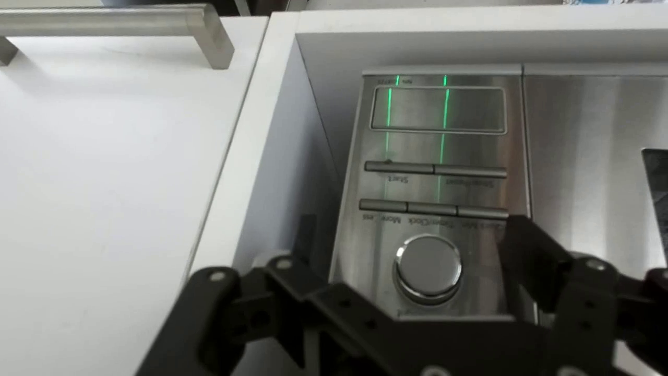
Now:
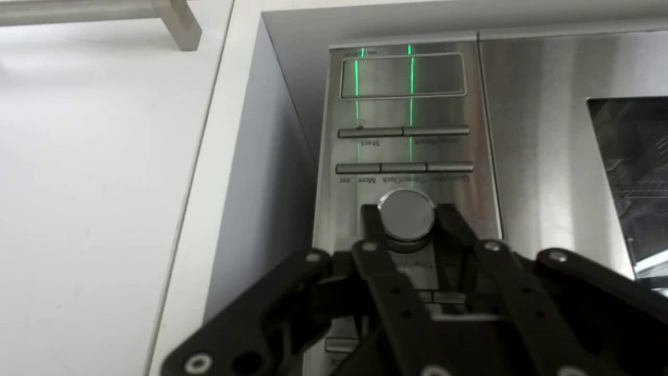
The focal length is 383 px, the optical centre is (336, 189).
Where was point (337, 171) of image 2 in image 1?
[360, 207]
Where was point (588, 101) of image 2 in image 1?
[643, 152]
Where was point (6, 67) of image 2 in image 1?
[43, 75]
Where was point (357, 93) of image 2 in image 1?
[388, 123]
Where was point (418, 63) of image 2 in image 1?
[455, 96]
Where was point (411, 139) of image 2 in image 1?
[441, 178]
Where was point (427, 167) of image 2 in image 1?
[457, 211]
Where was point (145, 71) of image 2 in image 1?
[175, 87]
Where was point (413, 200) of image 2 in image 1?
[439, 249]
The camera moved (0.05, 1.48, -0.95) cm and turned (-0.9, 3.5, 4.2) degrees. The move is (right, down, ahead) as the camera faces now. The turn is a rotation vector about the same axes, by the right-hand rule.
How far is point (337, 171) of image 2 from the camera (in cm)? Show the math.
Match in image 1: (360, 207)
Lens distortion: small
Without the rotation = (360, 207) rotated by (0.9, -3.5, -4.2) degrees = (338, 200)
Disparity in y = 200 - 171 = 29 px
Pixels from centre = 200 - 189 = 11 px
Depth = (focal length · move down - pixels from centre · move ahead) / disparity = (383 · 1.48 - 11 · (-0.95)) / 29 = (566.84 - (-10.45)) / 29 = 577.29 / 29 = 19.9 cm
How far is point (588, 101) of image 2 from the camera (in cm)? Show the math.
Match in image 1: (643, 152)
Lens distortion: small
Without the rotation = (643, 152) rotated by (0.9, -3.5, -4.2) degrees = (603, 127)
Disparity in y = 127 - 101 = 26 px
Pixels from centre = 127 - 189 = -62 px
Depth = (focal length · move down - pixels from centre · move ahead) / disparity = (383 · 1.48 - (-62) · (-0.95)) / 26 = (566.84 - 58.9) / 26 = 507.94 / 26 = 19.5 cm
